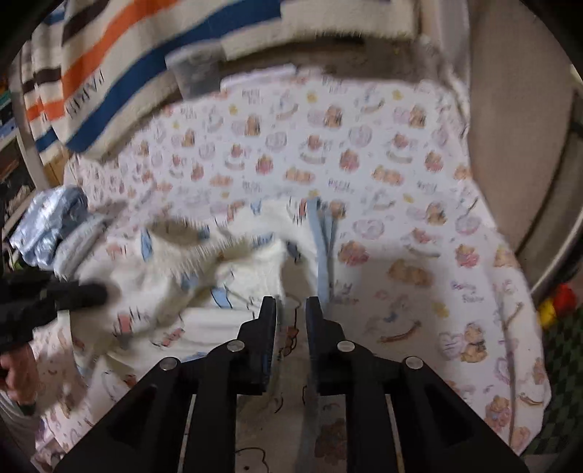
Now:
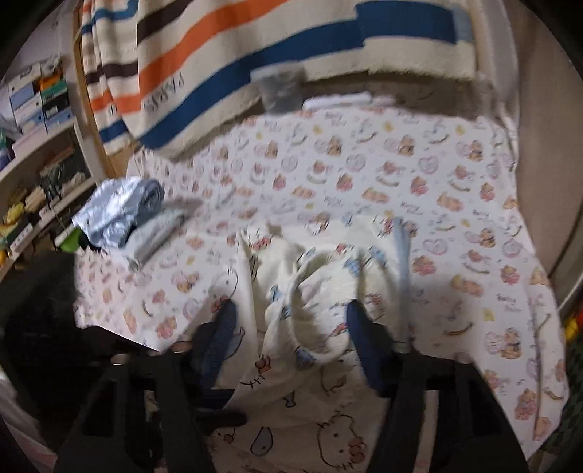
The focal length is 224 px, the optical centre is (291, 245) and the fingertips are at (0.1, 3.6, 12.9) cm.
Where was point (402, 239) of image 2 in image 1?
[320, 226]
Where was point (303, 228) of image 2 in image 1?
[210, 221]
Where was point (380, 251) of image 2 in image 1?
[292, 242]
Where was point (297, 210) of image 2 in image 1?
[211, 201]
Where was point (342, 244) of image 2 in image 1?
[246, 237]
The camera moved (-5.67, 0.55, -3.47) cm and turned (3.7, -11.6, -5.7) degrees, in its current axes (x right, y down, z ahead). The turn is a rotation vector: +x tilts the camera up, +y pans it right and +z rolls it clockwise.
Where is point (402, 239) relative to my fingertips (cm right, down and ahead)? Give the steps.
Same point in image 1: (320, 226)
Lens distortion: too large to triangulate
Estimated depth ≈ 23.7 cm
Right of the camera ≈ 12.8 cm
Down from the camera ≈ -0.7 cm
From the fingertips = (right, down, depth) - fingertips = (12.8, -0.7, 23.7) - (0.1, 3.6, 12.9) = (12.7, -4.3, 10.8) cm
Between the fingers? no
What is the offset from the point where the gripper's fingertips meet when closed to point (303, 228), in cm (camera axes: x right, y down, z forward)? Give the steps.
Same point in image 1: (210, 221)
Lens distortion: too large to triangulate
Estimated depth ≈ 29.5 cm
Right of the camera = (x - centre x) × depth / focal length = (303 - 291) × 29.5 / 224 = 1.6 cm
Down from the camera = (y - centre y) × depth / focal length = (228 - 245) × 29.5 / 224 = -2.2 cm
From the fingertips = (right, down, depth) - fingertips = (1.6, -2.2, 29.5) - (0.1, 3.6, 12.9) = (1.5, -5.8, 16.6) cm
Between the fingers? no
